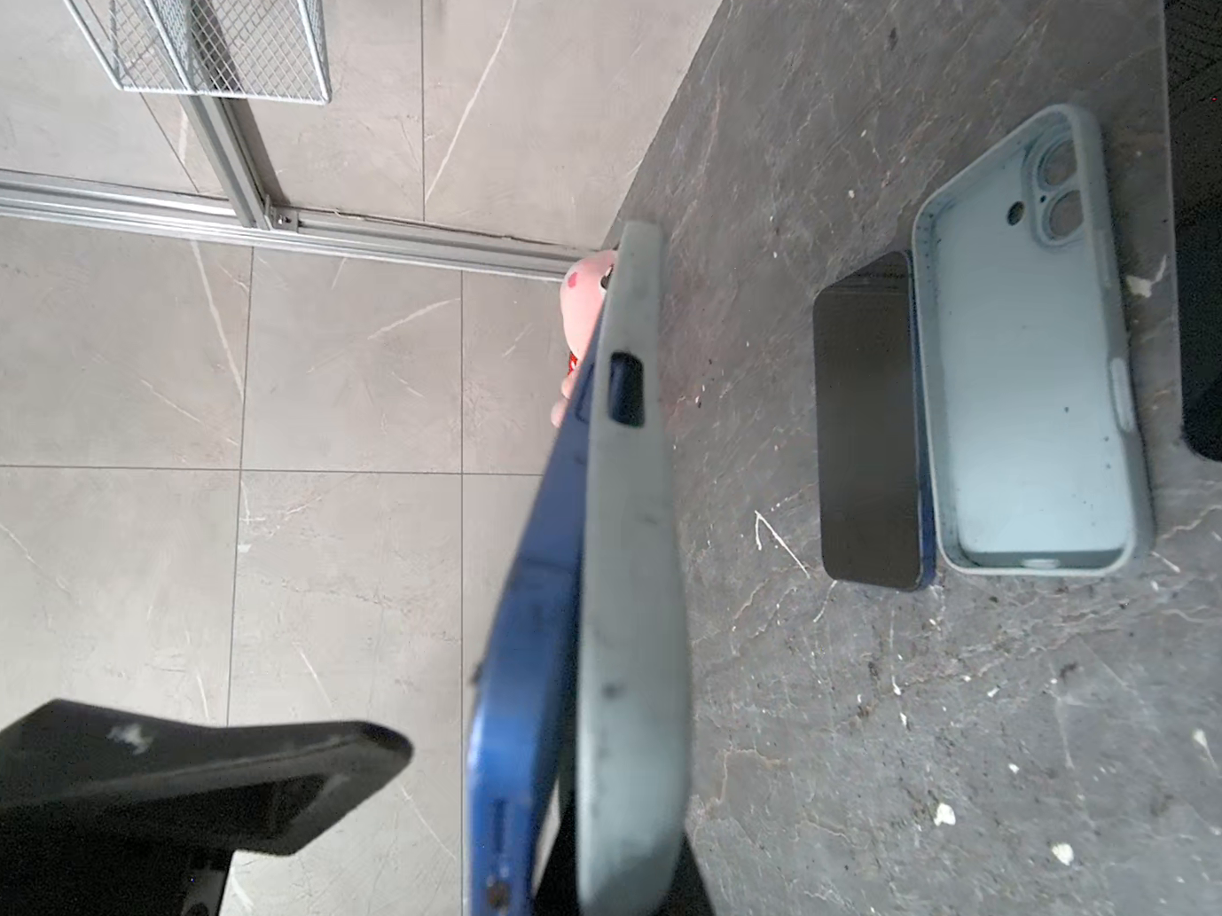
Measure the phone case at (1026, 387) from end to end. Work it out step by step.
Physical span ≈ 15.4 cm
Edges: (996, 144), (1050, 575)
Span in pixels = √((1050 − 996)² + (575 − 144)²) = 434 px
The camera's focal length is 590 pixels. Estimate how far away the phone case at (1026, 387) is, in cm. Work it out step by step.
Depth = focal length × physical span / span in pixels = 590 × 15.4 / 434 = 20.9 cm
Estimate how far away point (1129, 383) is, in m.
0.189
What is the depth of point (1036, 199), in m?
0.219
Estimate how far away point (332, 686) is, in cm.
69.5
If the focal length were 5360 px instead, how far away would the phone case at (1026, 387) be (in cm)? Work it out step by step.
Depth = focal length × physical span / span in pixels = 5360 × 15.4 / 434 = 190.2 cm
